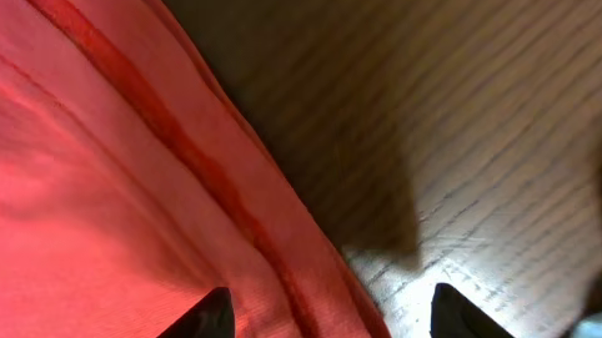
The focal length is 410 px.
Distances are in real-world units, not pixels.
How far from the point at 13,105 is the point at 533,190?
5.00 inches

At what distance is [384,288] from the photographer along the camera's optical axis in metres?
0.106

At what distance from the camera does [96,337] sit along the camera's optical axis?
4.58 inches

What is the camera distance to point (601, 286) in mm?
101

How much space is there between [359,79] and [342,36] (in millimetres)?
10

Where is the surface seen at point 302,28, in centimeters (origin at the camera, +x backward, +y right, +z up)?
(-9.1, 0.1, 3.2)

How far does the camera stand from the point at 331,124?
9.6 centimetres

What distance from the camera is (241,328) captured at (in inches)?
4.27

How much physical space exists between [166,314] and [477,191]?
89 mm

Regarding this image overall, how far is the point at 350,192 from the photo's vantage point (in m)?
0.100

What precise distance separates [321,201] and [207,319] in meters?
0.038

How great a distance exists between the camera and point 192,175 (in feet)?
0.329

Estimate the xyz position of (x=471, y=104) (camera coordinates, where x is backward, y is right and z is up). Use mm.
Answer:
(-92, 40, 15)

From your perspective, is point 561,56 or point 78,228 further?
point 78,228

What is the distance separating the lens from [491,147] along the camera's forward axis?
0.308 ft

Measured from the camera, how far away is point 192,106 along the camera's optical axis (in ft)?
0.316

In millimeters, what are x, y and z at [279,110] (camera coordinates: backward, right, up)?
(-96, -5, 14)

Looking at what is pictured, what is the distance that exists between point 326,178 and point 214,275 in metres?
0.038

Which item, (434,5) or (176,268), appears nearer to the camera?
(434,5)

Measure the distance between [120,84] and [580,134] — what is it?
0.109 metres
